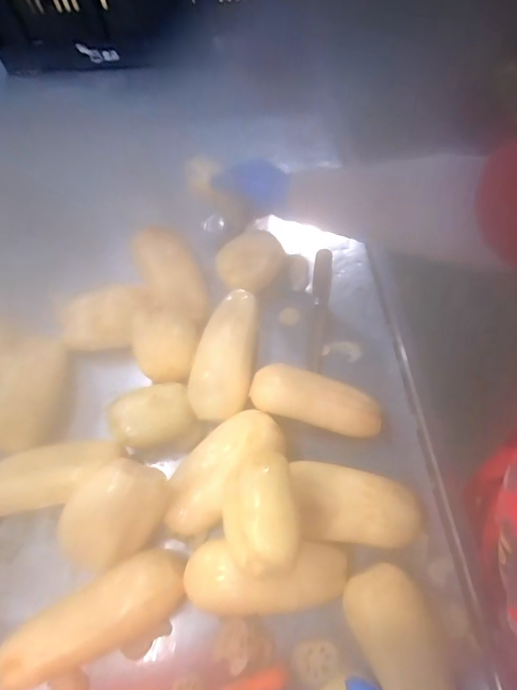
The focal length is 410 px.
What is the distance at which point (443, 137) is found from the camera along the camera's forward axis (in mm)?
1055

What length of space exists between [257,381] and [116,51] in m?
0.67

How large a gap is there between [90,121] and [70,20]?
0.18 metres

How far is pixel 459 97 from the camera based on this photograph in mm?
1019

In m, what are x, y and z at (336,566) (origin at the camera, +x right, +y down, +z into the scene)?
(0.085, 0.236, 0.402)

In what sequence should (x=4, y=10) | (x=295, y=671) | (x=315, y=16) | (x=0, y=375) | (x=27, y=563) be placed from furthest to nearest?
(x=315, y=16), (x=4, y=10), (x=0, y=375), (x=27, y=563), (x=295, y=671)

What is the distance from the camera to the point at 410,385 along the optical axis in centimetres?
53.9

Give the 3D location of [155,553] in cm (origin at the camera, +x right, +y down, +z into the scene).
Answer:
(-10.3, 22.6, 43.4)

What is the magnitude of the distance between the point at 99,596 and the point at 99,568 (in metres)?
0.03

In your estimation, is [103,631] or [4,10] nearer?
[103,631]

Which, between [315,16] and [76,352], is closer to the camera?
[76,352]

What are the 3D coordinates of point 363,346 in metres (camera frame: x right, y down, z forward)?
(0.157, 0.009, 0.574)

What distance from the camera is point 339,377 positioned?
0.57 m

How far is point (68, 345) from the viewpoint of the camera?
58.9 cm

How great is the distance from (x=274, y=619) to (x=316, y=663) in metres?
0.06

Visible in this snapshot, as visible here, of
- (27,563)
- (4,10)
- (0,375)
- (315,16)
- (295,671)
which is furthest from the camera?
(315,16)

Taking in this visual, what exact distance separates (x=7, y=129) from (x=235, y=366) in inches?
29.29

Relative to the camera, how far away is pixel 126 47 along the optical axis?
82.2 centimetres

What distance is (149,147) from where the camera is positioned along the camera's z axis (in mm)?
997

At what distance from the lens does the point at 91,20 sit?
78.0 cm

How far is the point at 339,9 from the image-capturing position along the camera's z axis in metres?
0.87

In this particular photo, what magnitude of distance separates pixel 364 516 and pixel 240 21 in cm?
86.1

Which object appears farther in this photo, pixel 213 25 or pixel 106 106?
pixel 106 106
